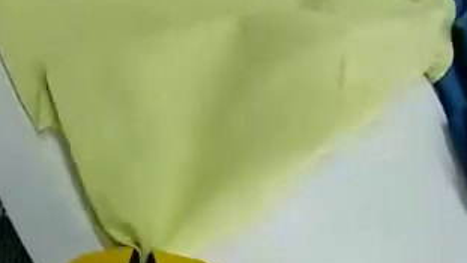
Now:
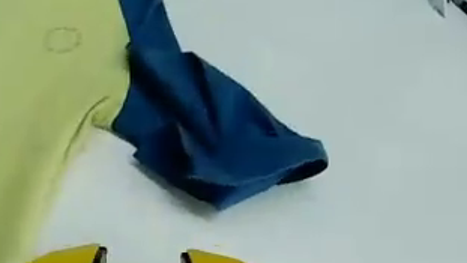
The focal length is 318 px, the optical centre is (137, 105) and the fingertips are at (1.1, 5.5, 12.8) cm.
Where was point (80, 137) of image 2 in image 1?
[414, 79]
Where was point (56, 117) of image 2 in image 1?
[406, 52]
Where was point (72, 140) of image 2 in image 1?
[411, 78]
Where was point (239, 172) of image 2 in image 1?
out of view
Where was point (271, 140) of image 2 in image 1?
out of view
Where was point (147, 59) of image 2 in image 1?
out of view
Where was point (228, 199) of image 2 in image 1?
out of view
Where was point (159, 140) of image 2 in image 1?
out of view
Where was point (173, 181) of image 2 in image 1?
[464, 161]
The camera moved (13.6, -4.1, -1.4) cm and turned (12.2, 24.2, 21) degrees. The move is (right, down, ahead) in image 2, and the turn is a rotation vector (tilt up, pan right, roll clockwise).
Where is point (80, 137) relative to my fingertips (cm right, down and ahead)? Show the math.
Match in image 1: (414, 79)
Lens distortion: too large to triangulate
Depth ~ 20.6 cm
Right of the camera = (x - centre x) * depth / focal length = (80 - 137) * 20.6 / 318 = -3.7 cm
Down from the camera = (y - centre y) * depth / focal length = (137 - 105) * 20.6 / 318 = 2.1 cm
From the fingertips = (right, down, depth) - fingertips = (-3.7, 2.1, 20.6) - (1.1, 5.5, 12.8) = (-4.8, -3.4, 7.8) cm
Between the fingers? no
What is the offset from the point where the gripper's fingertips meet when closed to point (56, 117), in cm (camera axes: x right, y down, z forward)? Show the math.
Match in image 1: (406, 52)
Lens distortion: too large to triangulate
Depth ~ 21.3 cm
Right of the camera ~ -5.6 cm
Down from the camera ~ 0.8 cm
From the fingertips = (right, down, depth) - fingertips = (-5.6, 0.8, 21.3) - (1.1, 5.5, 12.8) = (-6.7, -4.7, 8.5) cm
Between the fingers? no
